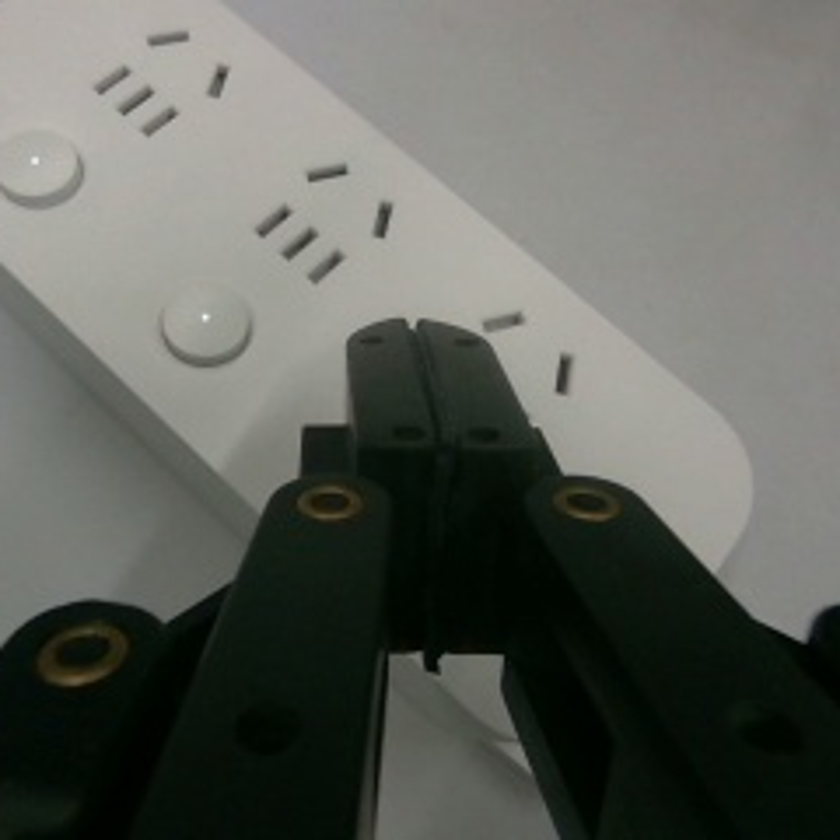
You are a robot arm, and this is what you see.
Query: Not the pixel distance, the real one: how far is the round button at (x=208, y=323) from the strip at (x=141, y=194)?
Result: 2.9 cm
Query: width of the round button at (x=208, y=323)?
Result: 1.4 cm
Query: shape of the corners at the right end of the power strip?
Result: rounded
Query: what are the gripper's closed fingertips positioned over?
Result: a white power strip
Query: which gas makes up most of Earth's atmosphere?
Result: nitrogen
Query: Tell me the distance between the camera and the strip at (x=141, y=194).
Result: 13.6 cm
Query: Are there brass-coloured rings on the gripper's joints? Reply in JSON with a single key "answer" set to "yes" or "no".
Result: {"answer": "yes"}
